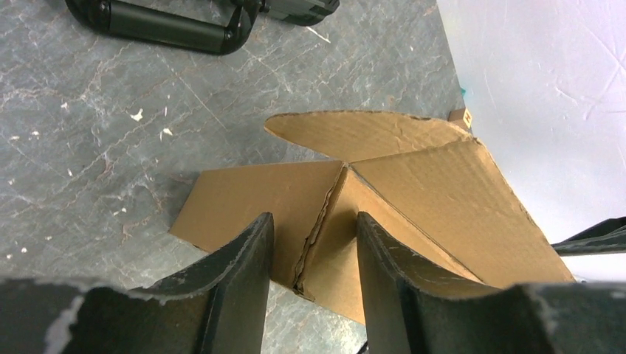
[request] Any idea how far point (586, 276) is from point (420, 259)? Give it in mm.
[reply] about 850 mm
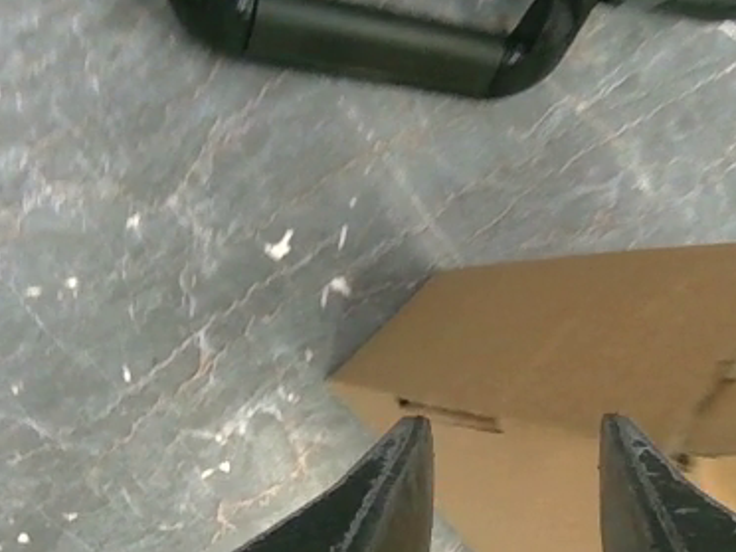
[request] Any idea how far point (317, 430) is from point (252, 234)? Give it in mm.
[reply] about 71 mm
